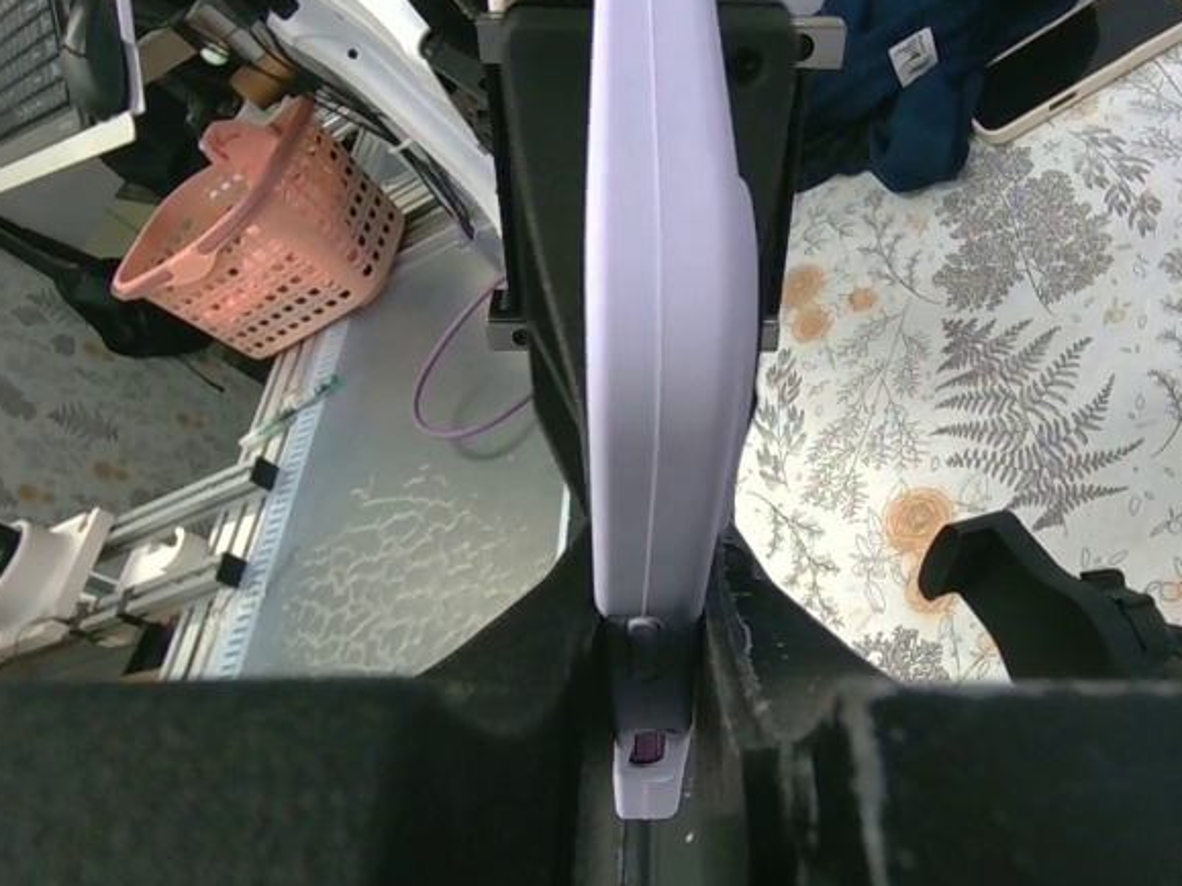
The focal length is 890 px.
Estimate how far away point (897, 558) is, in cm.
48.3
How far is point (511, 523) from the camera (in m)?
0.659
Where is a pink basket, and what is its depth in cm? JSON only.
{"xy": [264, 250], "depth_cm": 90.0}
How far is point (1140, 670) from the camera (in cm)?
19.7
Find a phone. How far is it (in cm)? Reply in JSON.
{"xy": [1142, 19], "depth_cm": 58.2}
